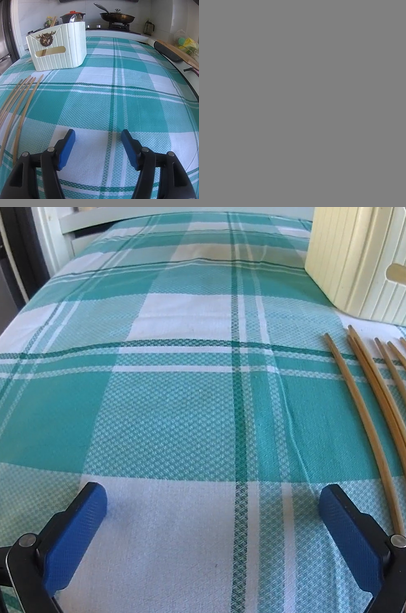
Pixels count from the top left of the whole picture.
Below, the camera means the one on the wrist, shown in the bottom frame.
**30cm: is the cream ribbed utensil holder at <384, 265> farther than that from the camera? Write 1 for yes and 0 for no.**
0

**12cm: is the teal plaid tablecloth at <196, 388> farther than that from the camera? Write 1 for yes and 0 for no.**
1

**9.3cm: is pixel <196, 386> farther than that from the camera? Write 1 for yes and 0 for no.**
1

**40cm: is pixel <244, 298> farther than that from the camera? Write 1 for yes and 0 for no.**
0

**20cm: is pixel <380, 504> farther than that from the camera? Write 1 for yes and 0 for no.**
0

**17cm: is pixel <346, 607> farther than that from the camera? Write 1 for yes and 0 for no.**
0

